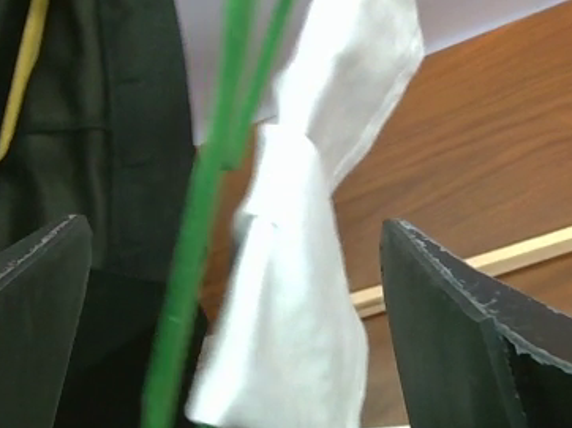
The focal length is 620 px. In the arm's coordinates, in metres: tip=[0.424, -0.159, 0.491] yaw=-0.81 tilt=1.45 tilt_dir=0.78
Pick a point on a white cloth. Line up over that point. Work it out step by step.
White cloth: at (280, 381)
Where the gripper would land: (277, 347)
Gap right in the picture ≈ 0.000 m
Gap up in the picture ≈ -0.009 m
Picture right, in the arm's axes = (cos(yaw), sin(yaw)) = (cos(-0.81), sin(-0.81)) = (0.689, -0.724)
Picture up, in the arm's axes = (-sin(yaw), cos(yaw)) = (0.724, 0.689)
Move = gap right × picture right + gap up × picture up = 0.000 × (0.689, -0.724) + (-0.009) × (0.724, 0.689) = (-0.007, -0.006) m
Goal = tip + move = (0.424, -0.159) + (-0.007, -0.006) = (0.417, -0.165) m
Distance to move = √((-0.007)² + (-0.006)²) = 0.009 m
Already lined up (within 0.02 m)? 0.009 < 0.02, so yes
